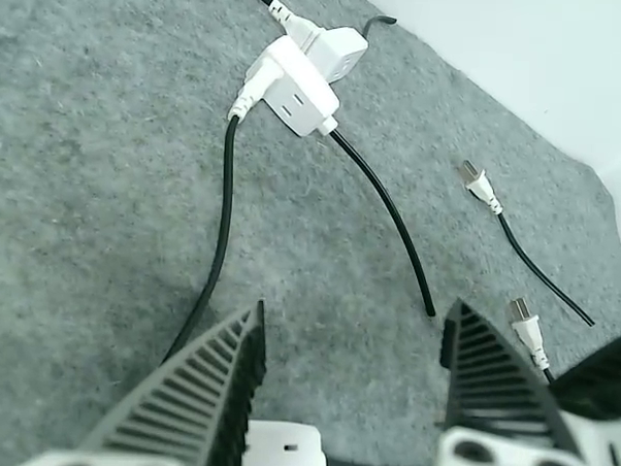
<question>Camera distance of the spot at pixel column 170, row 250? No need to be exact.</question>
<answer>8 in, roughly.</answer>
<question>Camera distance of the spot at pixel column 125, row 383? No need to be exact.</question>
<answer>6 in, roughly.</answer>
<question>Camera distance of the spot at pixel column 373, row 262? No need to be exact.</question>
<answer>11 in, roughly.</answer>
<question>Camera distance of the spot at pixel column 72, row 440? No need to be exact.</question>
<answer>6 in, roughly.</answer>
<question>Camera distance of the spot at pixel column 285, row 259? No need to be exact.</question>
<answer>9 in, roughly.</answer>
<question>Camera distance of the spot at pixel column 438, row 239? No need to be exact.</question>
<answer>13 in, roughly.</answer>
